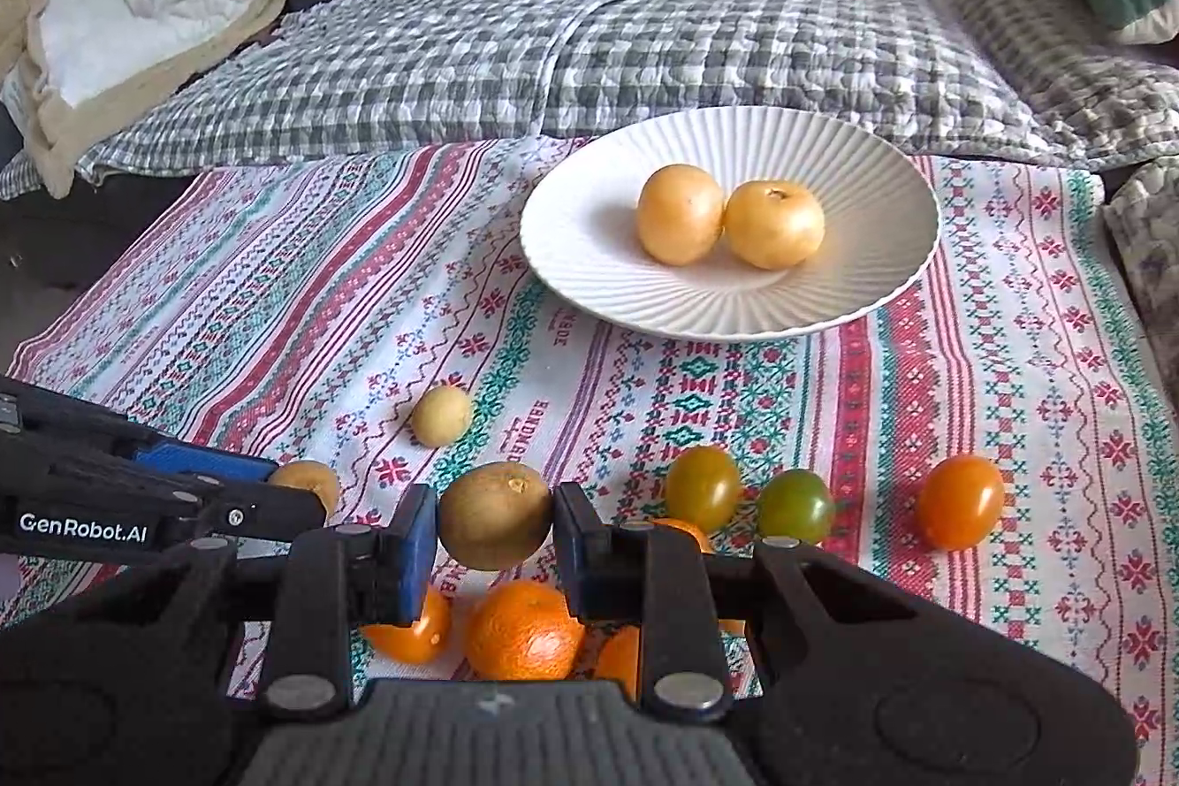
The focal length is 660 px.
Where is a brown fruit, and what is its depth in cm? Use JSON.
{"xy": [496, 514], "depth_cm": 13.0}
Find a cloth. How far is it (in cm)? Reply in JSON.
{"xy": [285, 315], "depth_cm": 39.9}
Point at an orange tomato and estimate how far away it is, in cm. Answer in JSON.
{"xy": [962, 494], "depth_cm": 17.2}
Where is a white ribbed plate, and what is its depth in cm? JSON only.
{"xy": [878, 207], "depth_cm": 28.6}
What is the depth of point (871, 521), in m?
0.20
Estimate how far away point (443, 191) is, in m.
0.46
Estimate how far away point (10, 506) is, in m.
0.12
